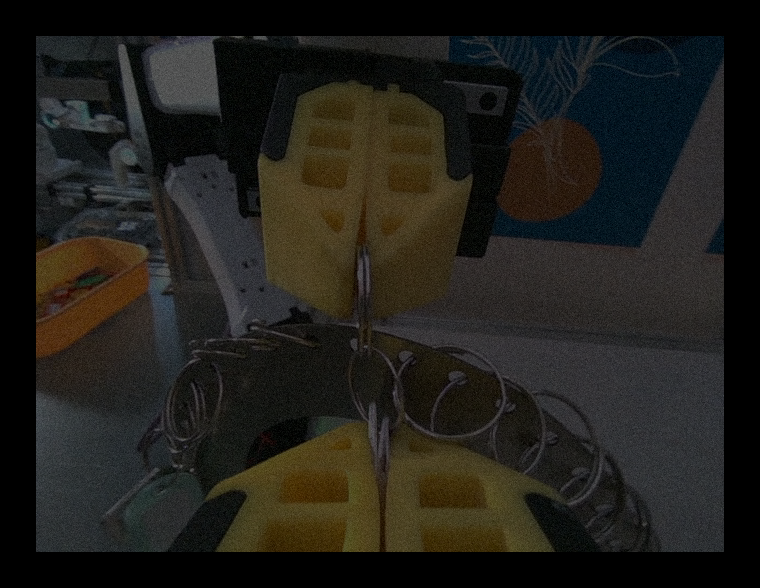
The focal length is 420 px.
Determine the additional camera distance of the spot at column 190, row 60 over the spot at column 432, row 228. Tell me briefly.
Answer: By about 0.231 m.
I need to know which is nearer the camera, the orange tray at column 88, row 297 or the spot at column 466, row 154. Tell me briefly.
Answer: the spot at column 466, row 154
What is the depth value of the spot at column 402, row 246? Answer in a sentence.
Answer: That's 0.087 m.
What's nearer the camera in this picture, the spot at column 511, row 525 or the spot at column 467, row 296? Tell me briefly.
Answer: Going with the spot at column 511, row 525.
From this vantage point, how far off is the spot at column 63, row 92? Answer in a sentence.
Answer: Its depth is about 0.666 m.
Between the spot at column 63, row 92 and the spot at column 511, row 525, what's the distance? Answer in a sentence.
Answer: It's about 0.874 m.
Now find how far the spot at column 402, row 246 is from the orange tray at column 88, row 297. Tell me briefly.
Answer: 0.652 m
